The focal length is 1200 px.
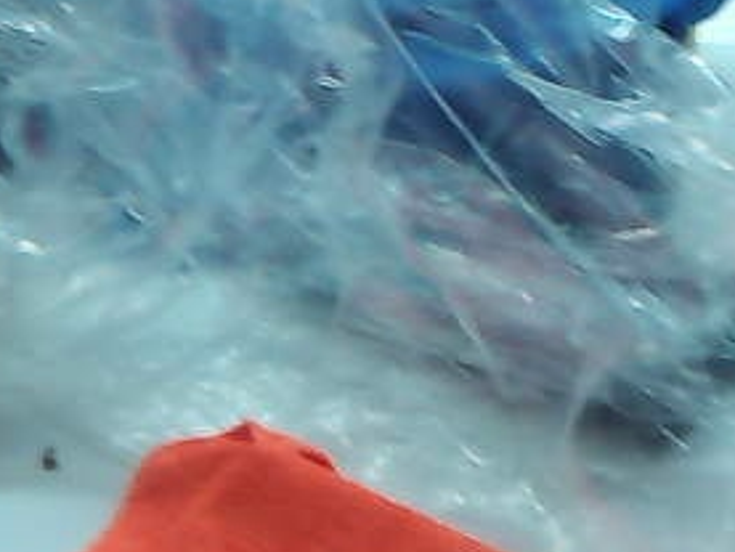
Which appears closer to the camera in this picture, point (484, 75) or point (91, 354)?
point (484, 75)

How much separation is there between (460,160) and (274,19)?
8.4 centimetres

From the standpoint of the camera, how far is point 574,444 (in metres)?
0.394

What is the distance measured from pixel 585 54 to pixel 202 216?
0.152 meters

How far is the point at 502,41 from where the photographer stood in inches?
13.35

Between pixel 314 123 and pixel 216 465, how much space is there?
109 mm

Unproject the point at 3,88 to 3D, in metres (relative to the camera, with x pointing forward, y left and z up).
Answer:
(0.403, 0.123, 0.063)

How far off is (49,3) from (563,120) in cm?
17.7

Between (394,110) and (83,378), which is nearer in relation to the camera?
(394,110)

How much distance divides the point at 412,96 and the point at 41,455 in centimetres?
16.9

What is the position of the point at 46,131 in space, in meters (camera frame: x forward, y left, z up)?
(0.400, 0.107, 0.048)

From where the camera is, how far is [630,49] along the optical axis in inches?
13.54

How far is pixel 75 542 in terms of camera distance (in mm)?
368

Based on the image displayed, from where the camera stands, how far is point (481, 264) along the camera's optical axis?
15.95 inches

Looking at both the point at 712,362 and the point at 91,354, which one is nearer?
the point at 712,362

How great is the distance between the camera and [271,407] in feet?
1.361

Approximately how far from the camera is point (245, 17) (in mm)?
356

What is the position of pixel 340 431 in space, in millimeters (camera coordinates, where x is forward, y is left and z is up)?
(400, 9, -50)

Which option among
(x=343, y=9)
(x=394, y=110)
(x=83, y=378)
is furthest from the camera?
(x=83, y=378)

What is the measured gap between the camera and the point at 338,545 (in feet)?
1.118

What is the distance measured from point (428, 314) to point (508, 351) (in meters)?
0.031

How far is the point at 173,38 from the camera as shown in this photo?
1.214 ft

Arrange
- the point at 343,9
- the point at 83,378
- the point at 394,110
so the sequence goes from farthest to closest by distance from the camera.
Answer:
the point at 83,378 → the point at 394,110 → the point at 343,9
